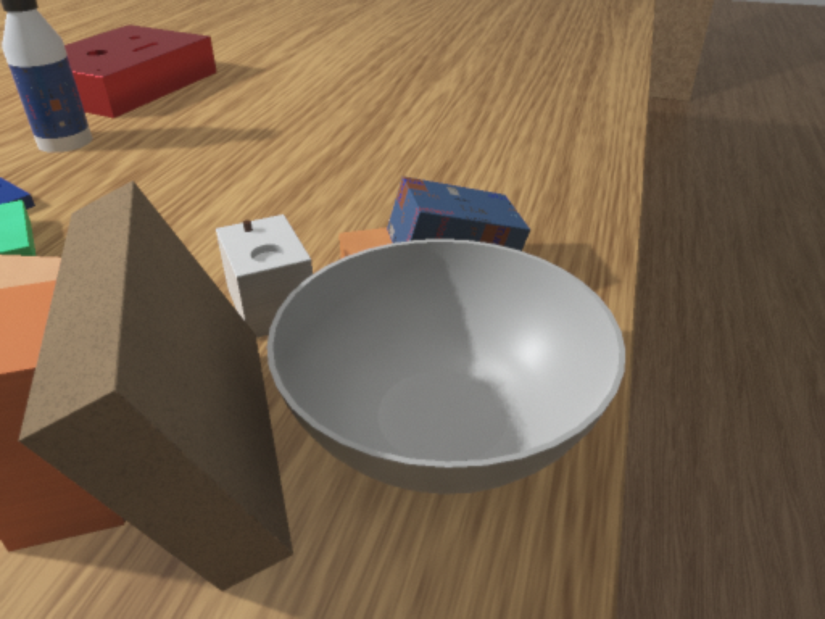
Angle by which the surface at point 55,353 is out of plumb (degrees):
68
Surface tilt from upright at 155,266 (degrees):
22
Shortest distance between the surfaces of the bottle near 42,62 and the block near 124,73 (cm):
5
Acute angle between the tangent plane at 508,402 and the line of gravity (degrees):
78
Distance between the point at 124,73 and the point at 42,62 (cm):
13
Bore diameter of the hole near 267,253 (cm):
2
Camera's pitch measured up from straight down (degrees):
53
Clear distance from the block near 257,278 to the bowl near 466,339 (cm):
4
